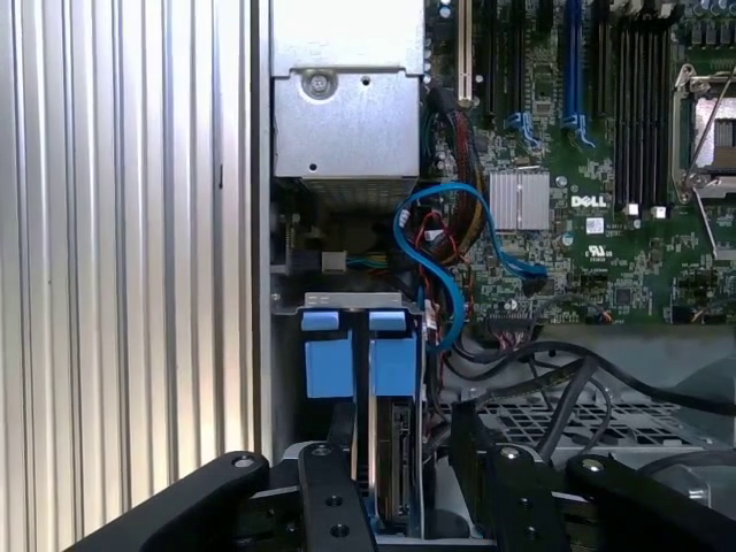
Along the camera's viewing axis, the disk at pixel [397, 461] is 21.3 cm out.
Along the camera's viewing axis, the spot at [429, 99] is 28.8 cm out.
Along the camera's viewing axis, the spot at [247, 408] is 36.1 cm out.
